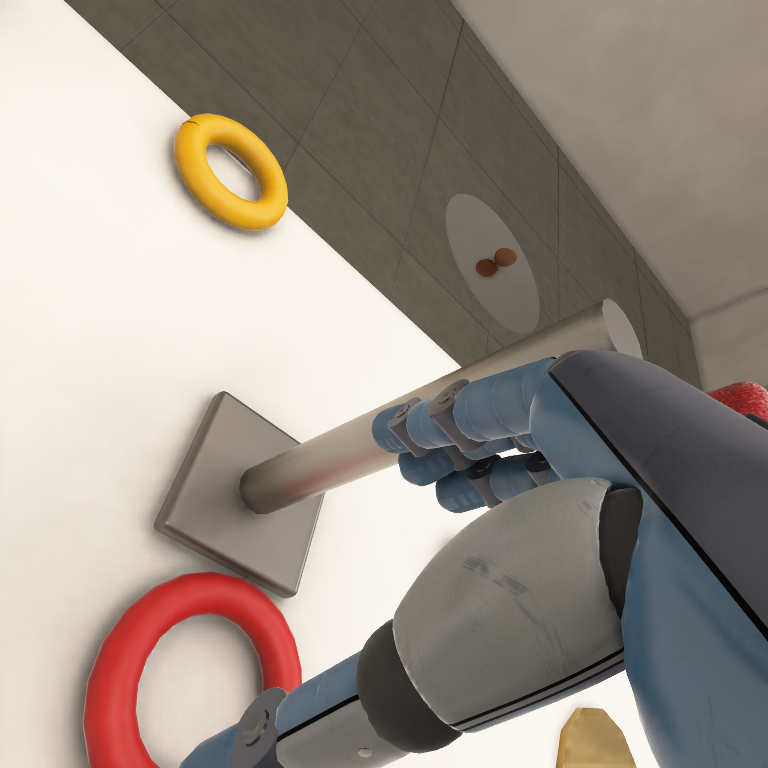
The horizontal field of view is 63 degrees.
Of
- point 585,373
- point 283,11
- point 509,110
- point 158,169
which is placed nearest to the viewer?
point 585,373

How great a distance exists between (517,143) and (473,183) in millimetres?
774

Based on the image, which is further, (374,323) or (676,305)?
(676,305)

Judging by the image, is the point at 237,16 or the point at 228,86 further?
the point at 237,16

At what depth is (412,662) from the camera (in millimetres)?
85

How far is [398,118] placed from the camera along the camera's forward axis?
90.29 inches

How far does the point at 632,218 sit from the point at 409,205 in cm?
241.4

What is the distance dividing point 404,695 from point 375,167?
2.10 meters

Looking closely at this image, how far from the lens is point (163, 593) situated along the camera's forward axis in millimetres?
223

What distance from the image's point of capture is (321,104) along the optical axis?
1.94 meters

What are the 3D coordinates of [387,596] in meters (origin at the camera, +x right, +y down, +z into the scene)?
(0.002, 0.109, 0.319)

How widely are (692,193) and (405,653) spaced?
14.071 ft

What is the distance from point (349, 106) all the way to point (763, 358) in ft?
10.36

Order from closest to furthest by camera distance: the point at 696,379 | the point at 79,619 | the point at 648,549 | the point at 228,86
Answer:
the point at 648,549 → the point at 79,619 → the point at 228,86 → the point at 696,379

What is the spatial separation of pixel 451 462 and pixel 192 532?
11.8cm

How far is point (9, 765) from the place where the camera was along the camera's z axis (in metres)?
0.18

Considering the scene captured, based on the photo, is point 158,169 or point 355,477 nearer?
point 355,477

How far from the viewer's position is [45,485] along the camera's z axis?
220 mm

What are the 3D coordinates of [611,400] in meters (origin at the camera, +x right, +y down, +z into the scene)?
(0.035, 0.003, 0.095)

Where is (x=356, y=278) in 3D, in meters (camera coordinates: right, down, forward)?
(-0.018, -0.068, 0.400)

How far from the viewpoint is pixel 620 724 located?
1.423 feet

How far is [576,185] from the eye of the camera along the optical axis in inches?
144.02

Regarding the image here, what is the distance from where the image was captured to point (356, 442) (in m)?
0.22
